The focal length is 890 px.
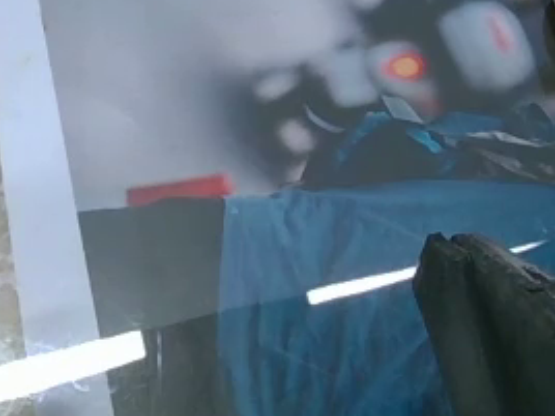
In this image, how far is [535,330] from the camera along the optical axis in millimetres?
115

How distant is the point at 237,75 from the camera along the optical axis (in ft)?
0.713

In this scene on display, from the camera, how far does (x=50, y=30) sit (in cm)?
22.6

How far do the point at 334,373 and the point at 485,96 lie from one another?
0.074 meters

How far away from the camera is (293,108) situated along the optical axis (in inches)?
8.36

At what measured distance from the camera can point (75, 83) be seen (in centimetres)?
21.9

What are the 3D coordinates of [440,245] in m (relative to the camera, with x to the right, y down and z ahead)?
(0.028, 0.006, 0.157)

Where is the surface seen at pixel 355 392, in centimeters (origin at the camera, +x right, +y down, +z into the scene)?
(1.5, 3.6, 18.5)

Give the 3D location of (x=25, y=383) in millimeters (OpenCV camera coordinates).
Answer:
(-54, 37, 193)

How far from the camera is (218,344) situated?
191 millimetres

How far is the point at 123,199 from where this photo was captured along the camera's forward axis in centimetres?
20.5

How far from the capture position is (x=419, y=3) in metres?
0.222

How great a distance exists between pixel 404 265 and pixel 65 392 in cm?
7.6

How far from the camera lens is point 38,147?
0.212 meters

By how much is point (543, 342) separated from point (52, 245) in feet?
0.403

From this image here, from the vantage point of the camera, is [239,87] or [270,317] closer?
[270,317]

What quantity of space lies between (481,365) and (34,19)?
149 millimetres

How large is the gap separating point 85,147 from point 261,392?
0.234 feet
